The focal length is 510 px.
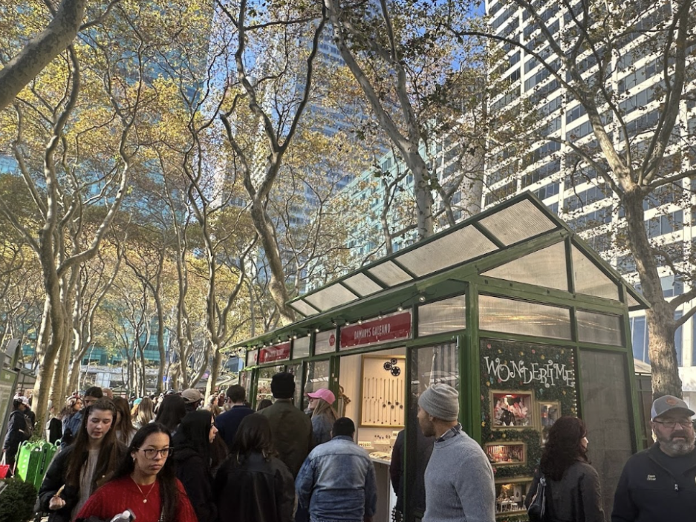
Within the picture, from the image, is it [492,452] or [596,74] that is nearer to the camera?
[492,452]

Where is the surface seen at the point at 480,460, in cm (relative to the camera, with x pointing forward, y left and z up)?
(266, -70, -105)

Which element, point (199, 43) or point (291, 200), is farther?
point (291, 200)

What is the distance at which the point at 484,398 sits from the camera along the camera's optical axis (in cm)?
491

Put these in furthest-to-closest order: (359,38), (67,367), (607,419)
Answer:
(67,367)
(359,38)
(607,419)

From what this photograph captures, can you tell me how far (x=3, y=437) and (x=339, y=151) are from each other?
687 inches

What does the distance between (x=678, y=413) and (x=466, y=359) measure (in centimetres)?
231

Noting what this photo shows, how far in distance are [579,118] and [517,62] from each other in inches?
347

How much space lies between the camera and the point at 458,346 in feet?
16.5

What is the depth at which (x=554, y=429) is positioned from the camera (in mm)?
3653

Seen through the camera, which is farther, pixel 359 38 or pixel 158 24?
pixel 158 24

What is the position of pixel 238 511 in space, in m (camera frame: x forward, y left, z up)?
(3.55, 0.74, -1.70)

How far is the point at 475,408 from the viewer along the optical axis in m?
4.79

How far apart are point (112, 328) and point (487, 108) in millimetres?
38427

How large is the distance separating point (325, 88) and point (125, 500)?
1773cm

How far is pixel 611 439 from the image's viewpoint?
564 centimetres

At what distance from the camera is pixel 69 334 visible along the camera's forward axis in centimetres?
1768

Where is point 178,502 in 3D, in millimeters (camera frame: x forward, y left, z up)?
(2774, 883, -1270)

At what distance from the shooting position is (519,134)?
16882 mm

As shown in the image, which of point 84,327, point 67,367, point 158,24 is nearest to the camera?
point 158,24

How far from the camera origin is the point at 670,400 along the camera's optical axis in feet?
9.41

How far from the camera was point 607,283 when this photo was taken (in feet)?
21.0

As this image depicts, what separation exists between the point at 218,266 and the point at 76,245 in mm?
8533
